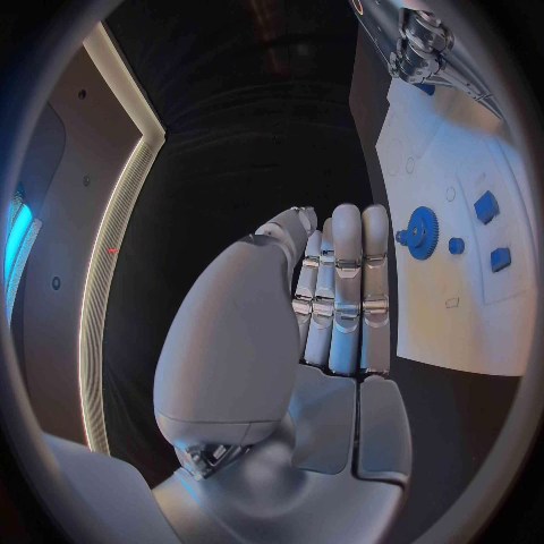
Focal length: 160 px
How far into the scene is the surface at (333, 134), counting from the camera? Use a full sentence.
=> In this image, the depth of the surface at (333, 134) is roughly 0.751 metres.
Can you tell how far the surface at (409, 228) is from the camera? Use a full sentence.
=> The surface at (409, 228) appears at a camera distance of 0.169 metres.
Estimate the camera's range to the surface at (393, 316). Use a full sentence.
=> The depth at the surface at (393, 316) is 0.231 metres.
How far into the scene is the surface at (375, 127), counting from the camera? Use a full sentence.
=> Along the camera's viewing axis, the surface at (375, 127) is 0.272 metres out.
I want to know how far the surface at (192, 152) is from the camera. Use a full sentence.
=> Measured from the camera, the surface at (192, 152) is 0.924 metres away.
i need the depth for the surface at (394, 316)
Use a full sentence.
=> Relative to the camera, the surface at (394, 316) sits at a depth of 0.226 metres.
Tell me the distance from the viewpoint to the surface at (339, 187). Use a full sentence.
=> Looking through the camera, the surface at (339, 187) is about 0.693 metres away.
